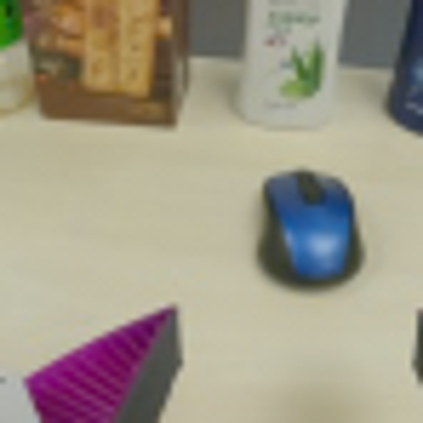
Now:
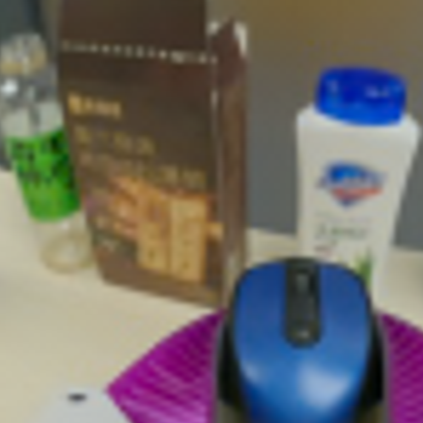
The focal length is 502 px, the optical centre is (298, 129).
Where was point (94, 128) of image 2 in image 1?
out of view
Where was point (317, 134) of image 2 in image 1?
out of view
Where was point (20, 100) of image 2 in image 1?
out of view
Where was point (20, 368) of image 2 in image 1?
out of view
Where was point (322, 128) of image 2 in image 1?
out of view
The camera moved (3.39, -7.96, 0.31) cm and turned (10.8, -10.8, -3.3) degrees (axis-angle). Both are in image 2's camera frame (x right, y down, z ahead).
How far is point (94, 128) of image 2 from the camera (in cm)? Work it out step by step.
Same point in image 1: out of view, so can't triangulate
Depth by eye ≈ 32.4 cm
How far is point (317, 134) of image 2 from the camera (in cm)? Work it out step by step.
Same point in image 1: out of view, so can't triangulate
Depth by eye ≈ 31.1 cm
